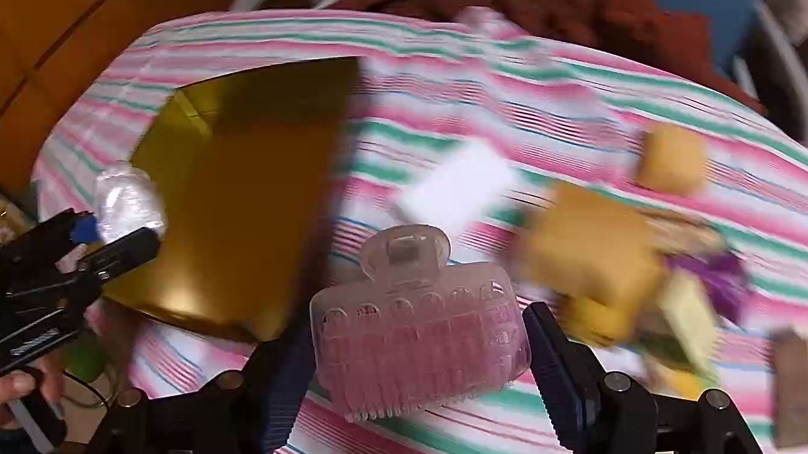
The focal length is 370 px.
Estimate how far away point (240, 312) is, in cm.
27.4
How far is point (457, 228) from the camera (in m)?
0.285
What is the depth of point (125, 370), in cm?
25.1
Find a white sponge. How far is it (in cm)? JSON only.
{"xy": [451, 196], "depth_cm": 28.2}
